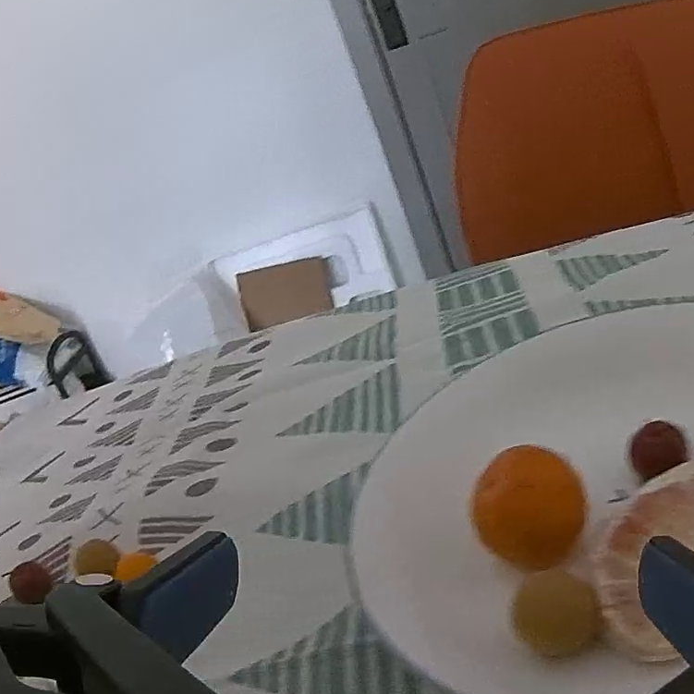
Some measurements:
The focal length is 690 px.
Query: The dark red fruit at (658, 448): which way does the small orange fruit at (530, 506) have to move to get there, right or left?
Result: right
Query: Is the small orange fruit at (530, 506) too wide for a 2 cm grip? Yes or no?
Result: yes
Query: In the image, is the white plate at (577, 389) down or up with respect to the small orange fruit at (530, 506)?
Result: up
